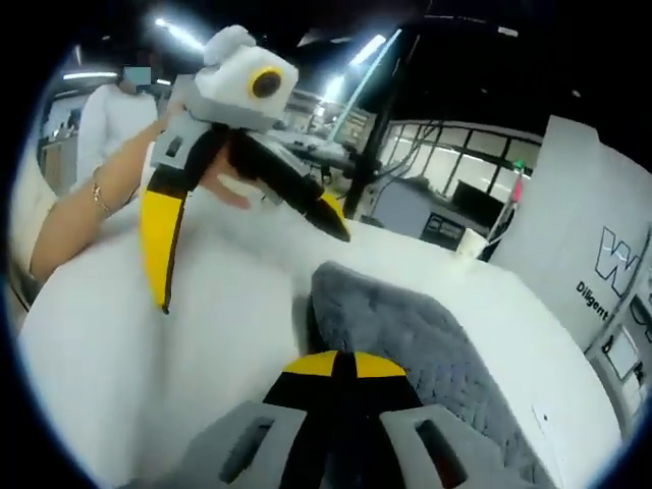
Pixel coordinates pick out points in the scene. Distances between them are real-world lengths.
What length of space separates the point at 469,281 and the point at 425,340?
1.058 ft

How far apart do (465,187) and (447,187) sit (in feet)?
2.35

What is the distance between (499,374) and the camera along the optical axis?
0.18m

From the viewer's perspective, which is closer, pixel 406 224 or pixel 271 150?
pixel 271 150

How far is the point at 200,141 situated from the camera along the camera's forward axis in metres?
0.10

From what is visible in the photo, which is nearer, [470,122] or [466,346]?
[466,346]

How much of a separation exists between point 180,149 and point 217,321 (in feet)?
0.42

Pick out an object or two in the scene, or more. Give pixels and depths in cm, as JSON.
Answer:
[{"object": "cup", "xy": [471, 242], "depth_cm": 45.9}, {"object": "towel", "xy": [418, 326], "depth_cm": 18.2}]

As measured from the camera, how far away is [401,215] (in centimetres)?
215.4

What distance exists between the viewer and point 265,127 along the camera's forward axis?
0.478ft

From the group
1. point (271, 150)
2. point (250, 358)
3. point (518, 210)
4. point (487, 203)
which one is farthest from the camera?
point (487, 203)

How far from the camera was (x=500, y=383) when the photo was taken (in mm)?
169

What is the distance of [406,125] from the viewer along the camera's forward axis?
5136 millimetres

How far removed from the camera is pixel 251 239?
26.3 cm

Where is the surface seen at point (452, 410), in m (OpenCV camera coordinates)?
(0.086, 0.116, 0.112)

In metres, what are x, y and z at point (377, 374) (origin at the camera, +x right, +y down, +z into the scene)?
(0.018, 0.054, 0.085)

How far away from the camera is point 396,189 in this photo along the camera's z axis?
2254 mm

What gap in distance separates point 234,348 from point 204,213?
231 millimetres
